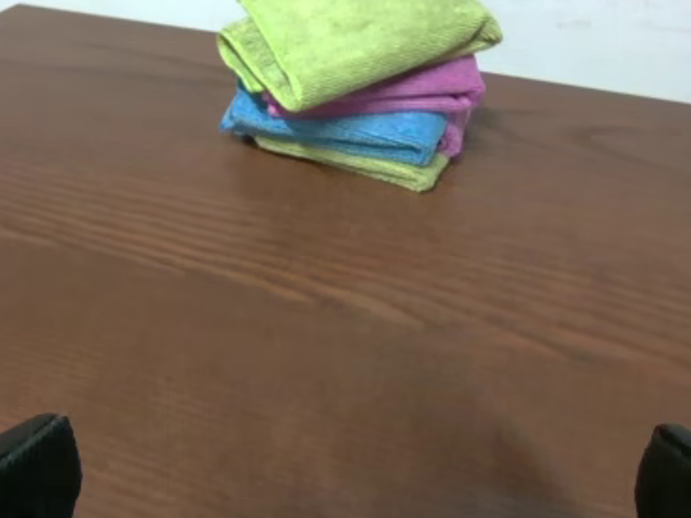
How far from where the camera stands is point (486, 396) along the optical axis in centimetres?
29.6

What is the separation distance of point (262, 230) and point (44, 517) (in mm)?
303

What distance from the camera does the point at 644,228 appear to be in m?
0.403

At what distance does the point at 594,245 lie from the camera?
388mm

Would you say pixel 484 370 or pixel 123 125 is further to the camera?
pixel 123 125

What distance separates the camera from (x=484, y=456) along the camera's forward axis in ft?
0.890

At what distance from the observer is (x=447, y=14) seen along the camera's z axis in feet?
1.263

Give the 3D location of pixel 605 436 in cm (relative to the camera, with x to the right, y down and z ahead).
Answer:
(11.9, 8.1, 28.1)

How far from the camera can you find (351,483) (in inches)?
10.23

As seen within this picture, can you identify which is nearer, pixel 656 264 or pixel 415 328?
pixel 415 328

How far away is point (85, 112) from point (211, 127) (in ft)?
0.351

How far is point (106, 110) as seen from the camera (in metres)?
0.499

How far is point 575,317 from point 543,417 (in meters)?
0.074

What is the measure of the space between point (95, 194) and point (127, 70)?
0.201m

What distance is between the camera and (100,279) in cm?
34.7

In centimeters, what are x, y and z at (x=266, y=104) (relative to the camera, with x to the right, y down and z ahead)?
(-5.3, -10.5, 41.2)

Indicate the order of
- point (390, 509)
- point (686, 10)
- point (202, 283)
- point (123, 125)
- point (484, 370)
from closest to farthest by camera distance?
point (390, 509), point (484, 370), point (202, 283), point (123, 125), point (686, 10)

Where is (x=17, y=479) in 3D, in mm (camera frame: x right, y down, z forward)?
(-43, 29, 82)

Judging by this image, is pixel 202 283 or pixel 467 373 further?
pixel 202 283

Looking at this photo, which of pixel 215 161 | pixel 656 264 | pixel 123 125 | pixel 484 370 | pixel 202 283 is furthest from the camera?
pixel 123 125

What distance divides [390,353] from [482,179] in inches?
7.17

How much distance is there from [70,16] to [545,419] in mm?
642

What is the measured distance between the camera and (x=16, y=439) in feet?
0.273
